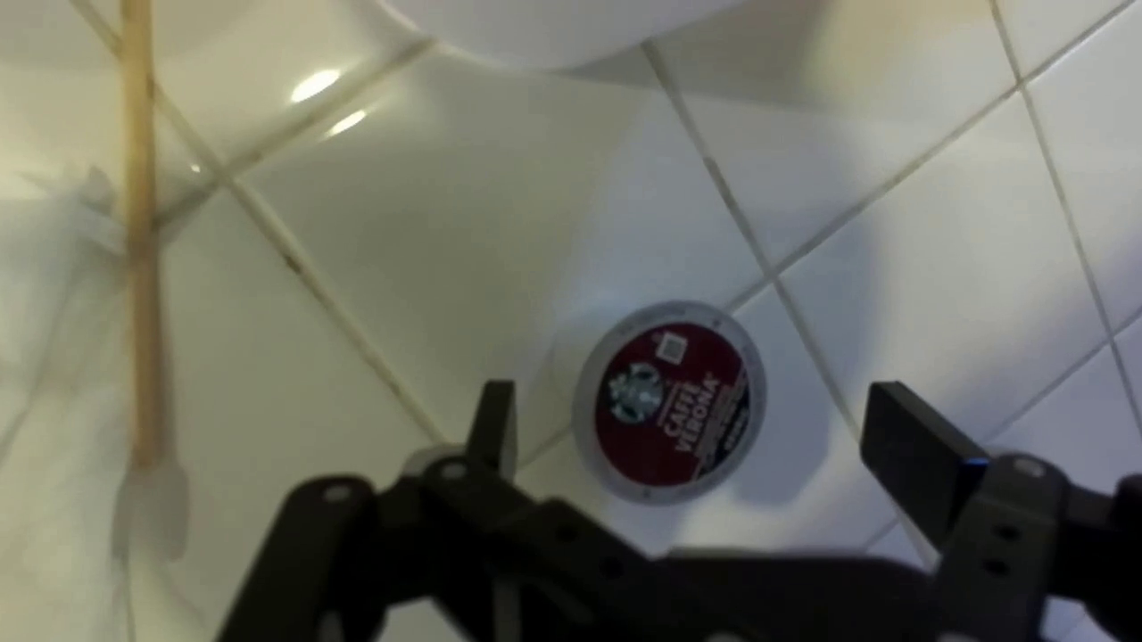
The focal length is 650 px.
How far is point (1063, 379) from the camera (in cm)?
25.4
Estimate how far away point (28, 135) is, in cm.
14.6
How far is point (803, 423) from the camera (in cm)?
22.4
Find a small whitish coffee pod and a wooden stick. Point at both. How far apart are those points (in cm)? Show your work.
Small whitish coffee pod: at (670, 404), depth ≈ 15.6 cm
Wooden stick: at (142, 232), depth ≈ 15.5 cm
Difference across the image ≈ 13.1 cm
Depth difference = 15.6 − 15.5 = 0.1 cm
Straight-line distance = √(difference across the image² + depth difference²) = √(13.1² + 0.1²) = 13.1 cm
